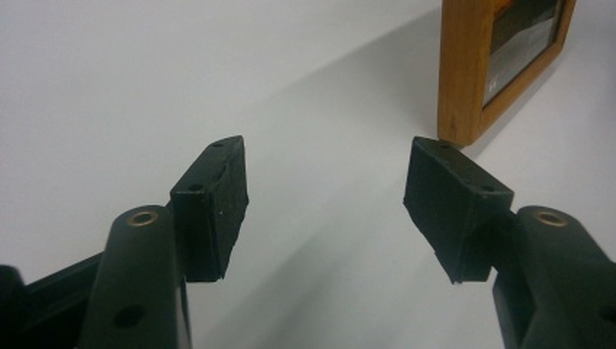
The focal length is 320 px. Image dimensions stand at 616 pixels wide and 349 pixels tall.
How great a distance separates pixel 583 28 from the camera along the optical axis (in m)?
0.34

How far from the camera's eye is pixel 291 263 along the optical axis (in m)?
0.14

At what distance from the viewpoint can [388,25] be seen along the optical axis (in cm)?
28.4

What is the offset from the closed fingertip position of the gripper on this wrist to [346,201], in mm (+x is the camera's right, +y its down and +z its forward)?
(15, 18, 52)

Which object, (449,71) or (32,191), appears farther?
(449,71)

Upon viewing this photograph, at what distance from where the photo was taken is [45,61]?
195mm

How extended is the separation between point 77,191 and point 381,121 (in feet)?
0.55

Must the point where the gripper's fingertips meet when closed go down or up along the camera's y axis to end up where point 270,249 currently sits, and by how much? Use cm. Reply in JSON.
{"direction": "down", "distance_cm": 3.7}

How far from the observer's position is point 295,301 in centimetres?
12.6

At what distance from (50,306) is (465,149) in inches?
8.07

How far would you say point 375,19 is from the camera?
0.941 feet

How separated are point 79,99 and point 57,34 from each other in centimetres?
7.5

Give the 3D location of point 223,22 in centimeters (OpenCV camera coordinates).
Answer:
(-6.8, -12.1, 25.0)

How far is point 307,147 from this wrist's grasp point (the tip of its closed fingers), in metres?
0.07

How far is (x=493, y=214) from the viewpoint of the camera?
0.252 feet

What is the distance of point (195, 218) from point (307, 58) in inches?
7.36

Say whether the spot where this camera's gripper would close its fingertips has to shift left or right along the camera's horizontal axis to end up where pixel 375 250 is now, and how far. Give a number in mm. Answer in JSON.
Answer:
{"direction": "right", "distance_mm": 26}

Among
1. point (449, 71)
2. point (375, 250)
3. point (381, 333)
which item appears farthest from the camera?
point (449, 71)

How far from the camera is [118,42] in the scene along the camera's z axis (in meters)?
0.22

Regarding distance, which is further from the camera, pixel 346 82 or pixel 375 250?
pixel 346 82

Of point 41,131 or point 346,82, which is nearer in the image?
point 41,131

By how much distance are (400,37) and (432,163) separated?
0.722ft

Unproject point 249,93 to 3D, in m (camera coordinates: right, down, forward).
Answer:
(-0.038, -0.052, 0.201)

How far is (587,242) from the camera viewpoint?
0.211 feet

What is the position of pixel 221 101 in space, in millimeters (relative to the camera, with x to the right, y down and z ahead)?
(-53, -45, 193)

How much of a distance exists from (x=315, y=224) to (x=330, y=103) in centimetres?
9.0

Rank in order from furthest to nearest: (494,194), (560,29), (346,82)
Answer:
1. (560,29)
2. (346,82)
3. (494,194)
